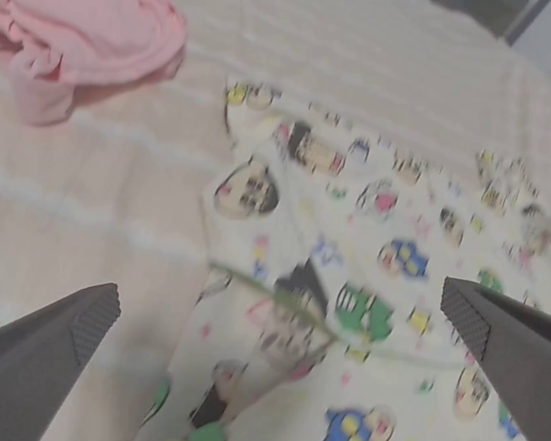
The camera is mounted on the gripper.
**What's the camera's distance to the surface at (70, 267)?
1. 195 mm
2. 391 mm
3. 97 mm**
1

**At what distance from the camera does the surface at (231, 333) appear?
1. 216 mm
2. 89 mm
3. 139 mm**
1

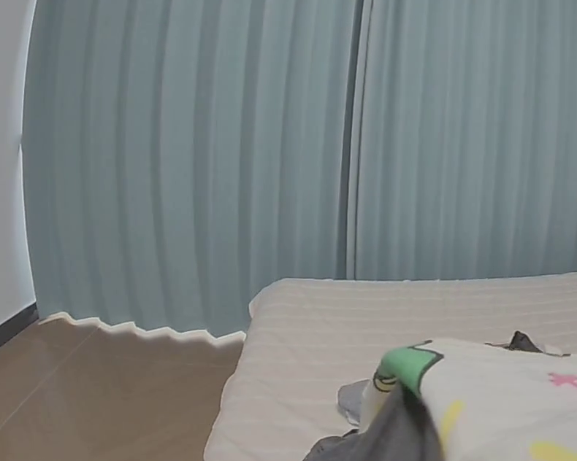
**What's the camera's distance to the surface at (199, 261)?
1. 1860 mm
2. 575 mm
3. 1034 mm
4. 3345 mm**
1

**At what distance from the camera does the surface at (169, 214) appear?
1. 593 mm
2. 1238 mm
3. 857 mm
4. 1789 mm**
4

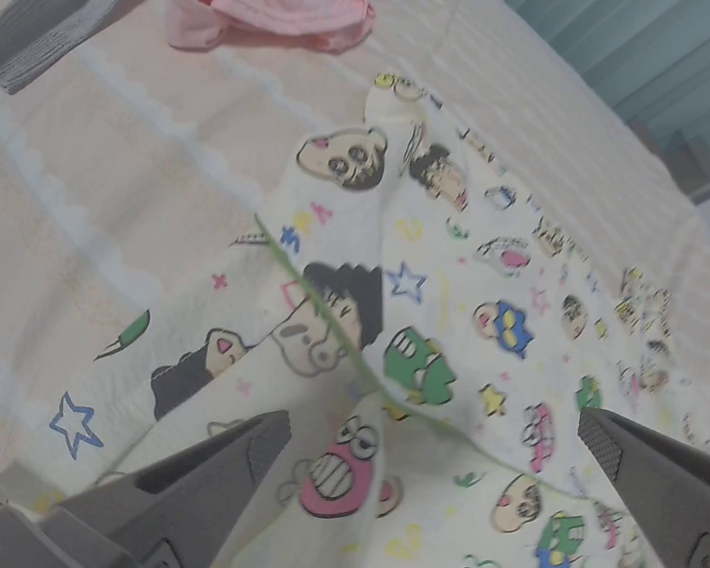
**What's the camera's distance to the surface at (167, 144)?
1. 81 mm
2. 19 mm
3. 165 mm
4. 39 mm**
3

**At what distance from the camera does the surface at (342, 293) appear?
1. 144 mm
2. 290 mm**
1

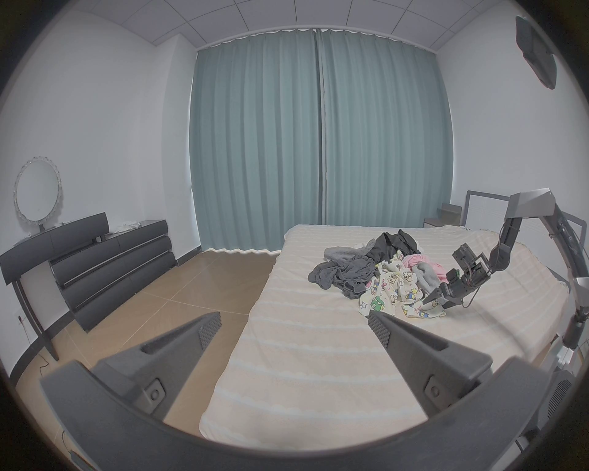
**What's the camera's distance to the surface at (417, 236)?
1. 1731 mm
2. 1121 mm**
2

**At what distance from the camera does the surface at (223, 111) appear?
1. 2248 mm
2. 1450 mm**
2

